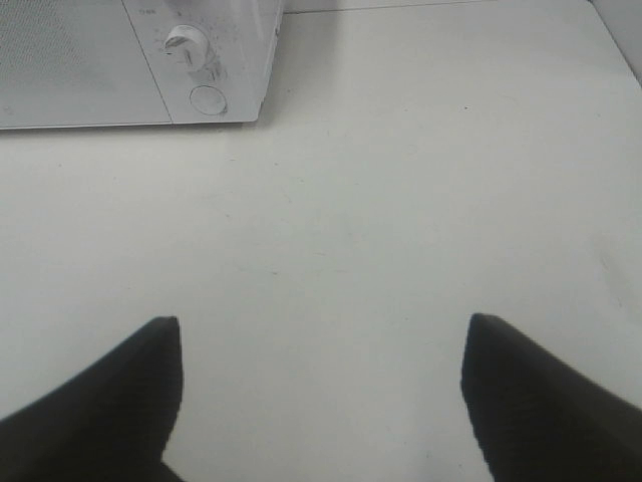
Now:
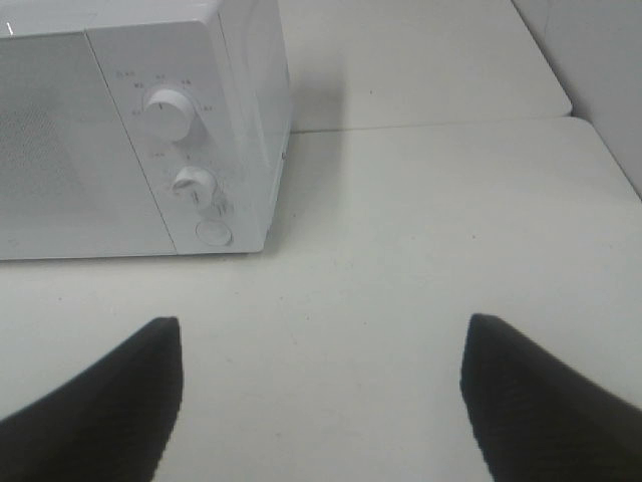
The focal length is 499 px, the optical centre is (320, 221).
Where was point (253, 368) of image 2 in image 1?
[248, 223]
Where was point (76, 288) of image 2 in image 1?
[76, 157]
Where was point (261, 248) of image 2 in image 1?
[255, 118]
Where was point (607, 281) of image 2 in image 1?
[590, 147]
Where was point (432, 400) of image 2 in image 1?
[415, 248]
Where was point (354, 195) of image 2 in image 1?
[348, 72]
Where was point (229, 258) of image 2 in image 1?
[224, 130]
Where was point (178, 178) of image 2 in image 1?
[169, 36]
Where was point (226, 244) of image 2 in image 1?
[220, 113]
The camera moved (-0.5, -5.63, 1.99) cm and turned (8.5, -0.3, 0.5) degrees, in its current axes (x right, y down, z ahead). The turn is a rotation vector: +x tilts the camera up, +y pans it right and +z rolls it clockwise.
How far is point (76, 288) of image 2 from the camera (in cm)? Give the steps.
Match in image 1: (76, 157)
Lens distortion: small
Corrected for the turn = (76, 157) rotated by (-8.5, 0.3, -0.5) degrees = (81, 234)
Parallax in y = 234 - 288 = -54 px
Pixels from centre = 234 - 221 = 13 px
Depth = (focal length × move down - pixels from centre × move ahead) / parallax = (499 × (-5.63) - 13 × 1.99) / (-54) = (-2809.37 - 25.87) / (-54) = -2835.24 / (-54) = 52.5 cm
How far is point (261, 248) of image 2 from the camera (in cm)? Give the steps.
Match in image 1: (255, 118)
Lens distortion: small
Corrected for the turn = (255, 118) rotated by (-8.5, 0.3, -0.5) degrees = (258, 194)
Parallax in y = 194 - 248 = -54 px
Pixels from centre = 194 - 221 = -27 px
Depth = (focal length × move down - pixels from centre × move ahead) / parallax = (499 × (-5.63) - (-27) × 1.99) / (-54) = (-2809.37 - (-53.73)) / (-54) = -2755.64 / (-54) = 51.0 cm
